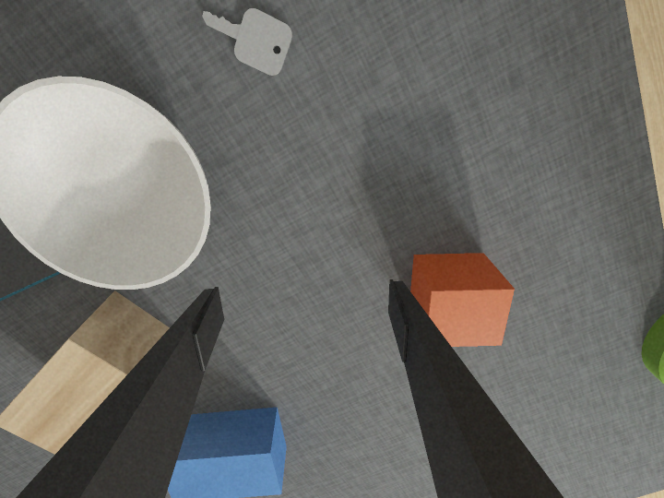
Taking the key at (255, 39) as the reference, how far behind it is the bowl at (100, 183) in depth? No need to be exact.
Answer: By about 32mm.
Check which of the point at (275, 394) and the block at (463, 297) is farther from the camera.
Answer: That's the point at (275, 394).
Which sits in front relative to the camera, the point at (188, 440) or the point at (359, 257)?
Answer: The point at (359, 257) is closer.
What is the distance between the camera and the point at (42, 389)? No need to be exact.
Answer: I'd estimate 230mm.
what depth is the point at (278, 286) at
No need to be exact.
Answer: About 262mm.
Any idea how far the bowl at (100, 183) is from the block at (463, 297)? No need to be exact.
Answer: It's about 228mm.
Compute the depth of the point at (539, 182) in camera coordinates. No need to be exact.
Answer: 232mm, roughly.
